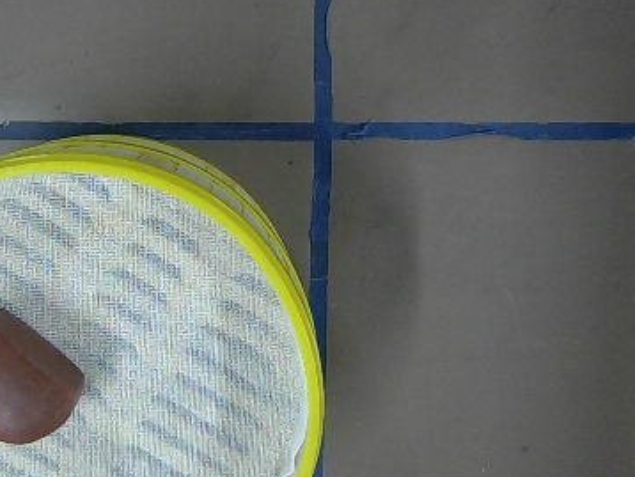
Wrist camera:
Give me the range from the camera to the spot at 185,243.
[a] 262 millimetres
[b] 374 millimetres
b
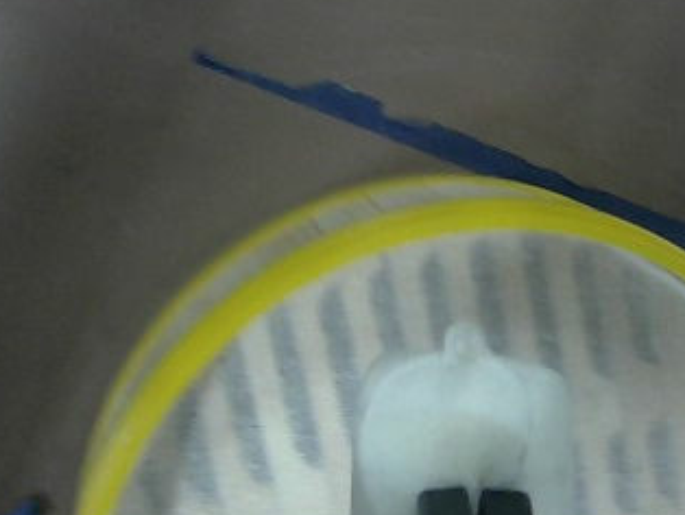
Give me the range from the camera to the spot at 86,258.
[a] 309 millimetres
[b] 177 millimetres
a
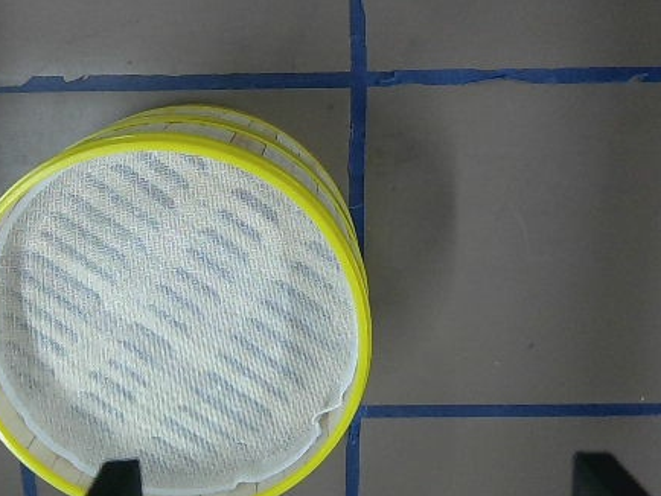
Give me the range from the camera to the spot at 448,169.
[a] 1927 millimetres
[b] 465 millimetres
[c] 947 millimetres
b
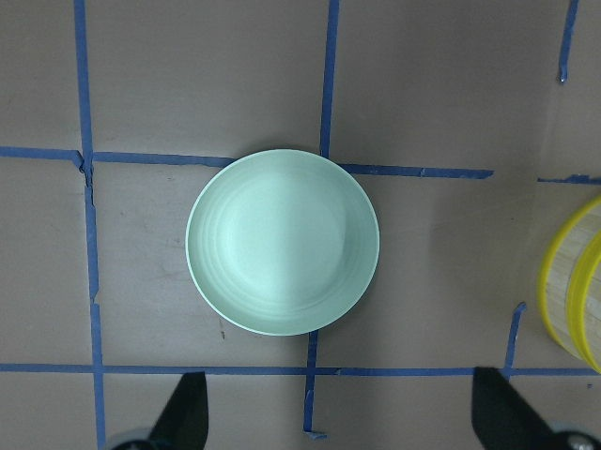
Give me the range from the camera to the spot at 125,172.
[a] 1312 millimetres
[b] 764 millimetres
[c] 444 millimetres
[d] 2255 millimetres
c
